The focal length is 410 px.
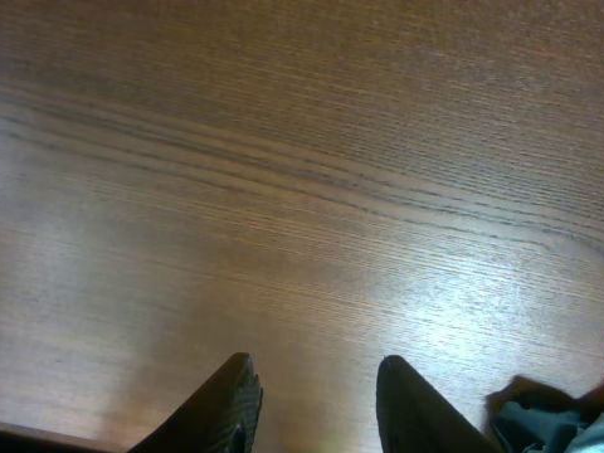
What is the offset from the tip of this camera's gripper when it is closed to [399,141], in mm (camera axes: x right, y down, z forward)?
(51, -82, 130)

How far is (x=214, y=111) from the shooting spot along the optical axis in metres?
0.23

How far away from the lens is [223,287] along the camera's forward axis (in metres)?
0.29

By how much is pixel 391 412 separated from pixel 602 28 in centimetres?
21.2

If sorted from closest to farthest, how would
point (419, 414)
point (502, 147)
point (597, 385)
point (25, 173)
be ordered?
point (419, 414), point (502, 147), point (25, 173), point (597, 385)

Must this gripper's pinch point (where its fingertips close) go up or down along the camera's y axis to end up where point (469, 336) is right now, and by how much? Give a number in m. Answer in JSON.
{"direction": "down", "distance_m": 0.043}

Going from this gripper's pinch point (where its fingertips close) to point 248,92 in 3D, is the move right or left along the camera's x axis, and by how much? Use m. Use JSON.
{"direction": "left", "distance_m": 0.032}

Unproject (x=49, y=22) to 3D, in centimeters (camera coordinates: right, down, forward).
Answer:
(-13.3, -10.8, 21.8)

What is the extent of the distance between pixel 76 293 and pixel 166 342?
0.249 ft

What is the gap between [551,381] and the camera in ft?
0.97

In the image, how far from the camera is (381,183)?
238mm

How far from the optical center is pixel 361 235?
0.838 feet

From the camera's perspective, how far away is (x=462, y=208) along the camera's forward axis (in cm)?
23.9

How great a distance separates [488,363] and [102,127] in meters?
0.30

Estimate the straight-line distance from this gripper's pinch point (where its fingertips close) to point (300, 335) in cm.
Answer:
21.0

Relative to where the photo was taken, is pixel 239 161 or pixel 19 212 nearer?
pixel 239 161

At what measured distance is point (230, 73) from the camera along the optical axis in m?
0.22

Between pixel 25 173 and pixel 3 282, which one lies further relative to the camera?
pixel 3 282

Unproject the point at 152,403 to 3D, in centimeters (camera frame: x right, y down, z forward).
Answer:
(-13.0, 15.4, 35.8)

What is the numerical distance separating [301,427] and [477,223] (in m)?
0.23

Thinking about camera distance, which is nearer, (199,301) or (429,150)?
(429,150)

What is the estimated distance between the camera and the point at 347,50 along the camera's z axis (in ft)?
0.68

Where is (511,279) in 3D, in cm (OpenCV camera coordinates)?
(13.5, 3.5, 25.8)

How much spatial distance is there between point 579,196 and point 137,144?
25.9 cm

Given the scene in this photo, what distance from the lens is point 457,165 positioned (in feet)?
0.75

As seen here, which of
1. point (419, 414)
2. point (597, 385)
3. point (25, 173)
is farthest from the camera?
point (597, 385)

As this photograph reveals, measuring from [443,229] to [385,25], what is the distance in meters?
0.12
